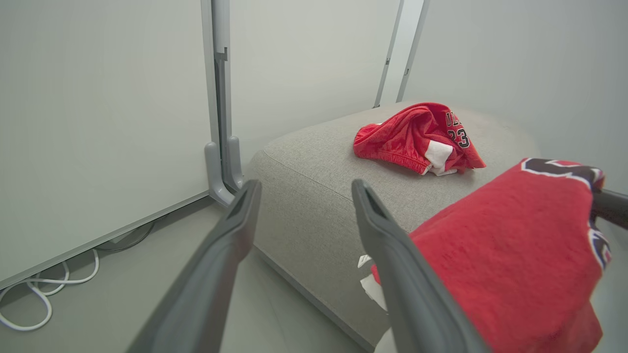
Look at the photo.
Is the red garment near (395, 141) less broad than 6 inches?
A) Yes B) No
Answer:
A
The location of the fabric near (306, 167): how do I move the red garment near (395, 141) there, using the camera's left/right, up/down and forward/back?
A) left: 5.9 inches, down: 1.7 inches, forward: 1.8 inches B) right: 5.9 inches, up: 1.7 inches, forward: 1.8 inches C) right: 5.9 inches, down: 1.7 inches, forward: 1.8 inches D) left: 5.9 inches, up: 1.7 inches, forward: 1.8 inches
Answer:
A
